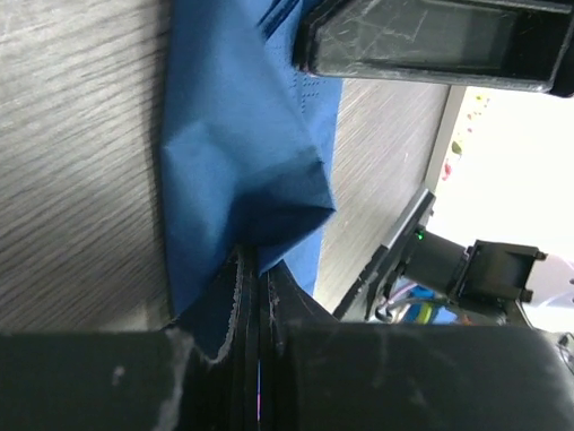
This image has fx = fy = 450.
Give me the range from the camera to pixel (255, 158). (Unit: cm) approx. 11.1 centimetres
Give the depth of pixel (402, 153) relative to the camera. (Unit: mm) approx. 343 millimetres
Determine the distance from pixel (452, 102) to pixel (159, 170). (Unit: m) approx. 0.374 metres
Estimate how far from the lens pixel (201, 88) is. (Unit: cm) approx. 9.4 centimetres
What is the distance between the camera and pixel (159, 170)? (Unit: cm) approx. 10.2 centimetres
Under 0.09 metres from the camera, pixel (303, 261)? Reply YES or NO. NO
